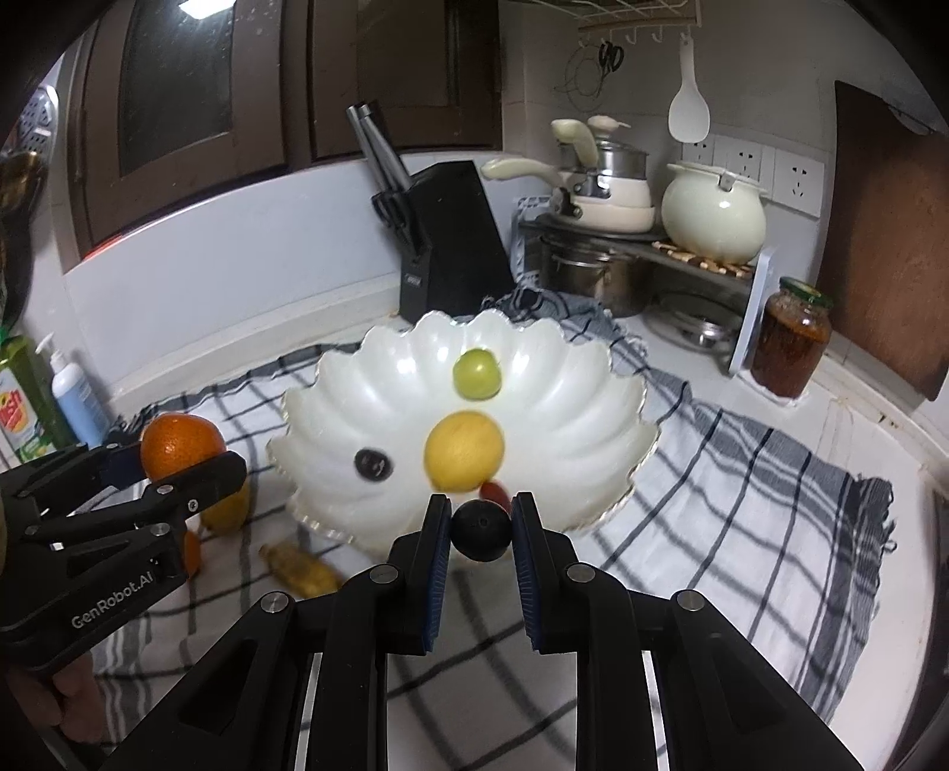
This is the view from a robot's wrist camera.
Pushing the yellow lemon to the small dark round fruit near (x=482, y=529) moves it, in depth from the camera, closer
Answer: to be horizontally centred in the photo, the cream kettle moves left.
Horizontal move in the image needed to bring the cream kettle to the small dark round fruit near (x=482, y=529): left.
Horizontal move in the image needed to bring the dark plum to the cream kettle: right.
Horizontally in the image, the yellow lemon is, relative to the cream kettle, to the left.
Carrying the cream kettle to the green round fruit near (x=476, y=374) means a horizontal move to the left in the frame.
